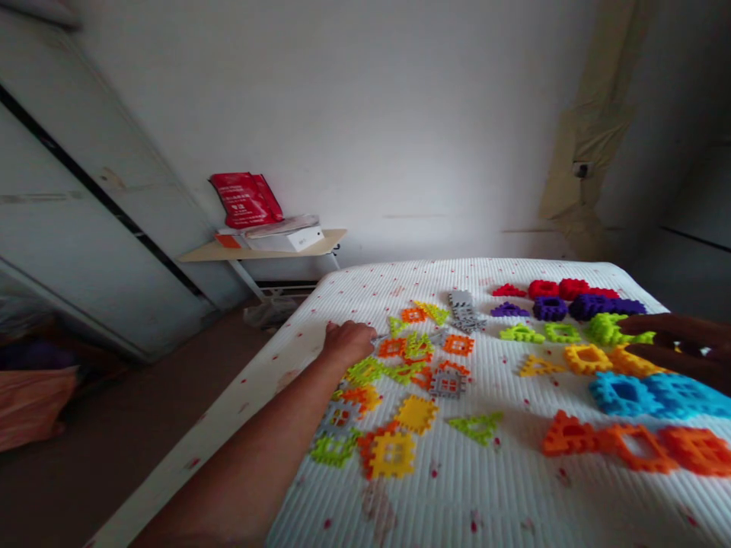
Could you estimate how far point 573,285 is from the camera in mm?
428

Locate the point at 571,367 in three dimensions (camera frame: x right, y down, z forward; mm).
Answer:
(321, 199, 313)

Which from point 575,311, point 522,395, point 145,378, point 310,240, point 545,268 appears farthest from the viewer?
point 145,378

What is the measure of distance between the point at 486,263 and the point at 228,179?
1354mm

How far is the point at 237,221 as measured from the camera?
1.44 meters

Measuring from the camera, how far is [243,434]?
0.28 metres

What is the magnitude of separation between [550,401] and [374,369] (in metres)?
0.27

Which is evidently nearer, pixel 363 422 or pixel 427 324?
pixel 363 422

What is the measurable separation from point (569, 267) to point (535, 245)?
766mm

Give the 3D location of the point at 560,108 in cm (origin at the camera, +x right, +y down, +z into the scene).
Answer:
(77.6, -89.0, 78.8)

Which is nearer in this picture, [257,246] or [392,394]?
[392,394]

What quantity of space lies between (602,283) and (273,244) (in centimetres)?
132.1

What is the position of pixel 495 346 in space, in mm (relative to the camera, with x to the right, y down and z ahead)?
(237, 178, 398)

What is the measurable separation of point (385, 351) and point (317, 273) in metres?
1.38

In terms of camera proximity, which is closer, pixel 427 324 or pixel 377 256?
pixel 427 324

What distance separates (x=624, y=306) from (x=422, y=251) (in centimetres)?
118.5

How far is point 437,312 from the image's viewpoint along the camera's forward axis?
515mm

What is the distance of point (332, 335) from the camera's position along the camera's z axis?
43.9cm

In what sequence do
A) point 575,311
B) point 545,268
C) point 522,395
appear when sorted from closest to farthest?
point 522,395
point 575,311
point 545,268

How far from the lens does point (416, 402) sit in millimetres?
349

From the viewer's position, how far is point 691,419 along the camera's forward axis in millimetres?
217

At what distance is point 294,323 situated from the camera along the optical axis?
60.4 cm

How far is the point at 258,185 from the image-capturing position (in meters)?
1.42
